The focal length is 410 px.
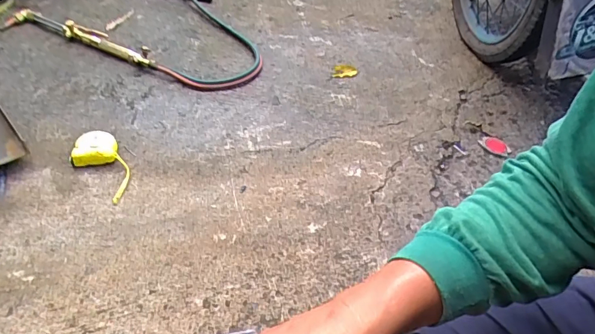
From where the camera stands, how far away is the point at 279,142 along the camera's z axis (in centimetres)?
100.7

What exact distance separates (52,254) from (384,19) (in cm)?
149.4

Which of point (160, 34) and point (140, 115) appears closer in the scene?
point (140, 115)

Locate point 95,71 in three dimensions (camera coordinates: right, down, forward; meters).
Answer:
(-0.573, -0.273, 1.180)

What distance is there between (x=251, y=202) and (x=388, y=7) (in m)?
1.298

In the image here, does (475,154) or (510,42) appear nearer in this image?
(475,154)

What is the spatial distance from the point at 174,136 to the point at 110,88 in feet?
0.935

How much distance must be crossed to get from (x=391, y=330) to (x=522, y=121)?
109.6 centimetres

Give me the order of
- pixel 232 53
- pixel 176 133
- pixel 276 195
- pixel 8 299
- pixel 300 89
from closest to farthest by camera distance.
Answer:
pixel 8 299 → pixel 276 195 → pixel 176 133 → pixel 300 89 → pixel 232 53

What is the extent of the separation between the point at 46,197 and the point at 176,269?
0.326m

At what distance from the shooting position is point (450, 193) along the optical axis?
0.926 metres

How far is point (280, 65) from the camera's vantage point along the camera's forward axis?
132.5cm

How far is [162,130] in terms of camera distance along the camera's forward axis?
3.318ft

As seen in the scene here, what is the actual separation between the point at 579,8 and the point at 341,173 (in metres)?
0.652

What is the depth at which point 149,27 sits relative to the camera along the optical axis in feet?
4.577

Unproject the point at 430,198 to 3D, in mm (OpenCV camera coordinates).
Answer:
(287, 68, 900)

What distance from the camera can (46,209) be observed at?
79.9 centimetres

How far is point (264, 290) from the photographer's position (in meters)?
0.701

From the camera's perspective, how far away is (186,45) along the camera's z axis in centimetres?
136.6

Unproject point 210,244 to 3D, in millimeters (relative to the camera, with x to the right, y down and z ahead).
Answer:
(-161, 144, 768)

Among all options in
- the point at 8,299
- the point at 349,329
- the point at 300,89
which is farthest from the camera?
the point at 300,89

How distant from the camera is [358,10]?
188.8cm
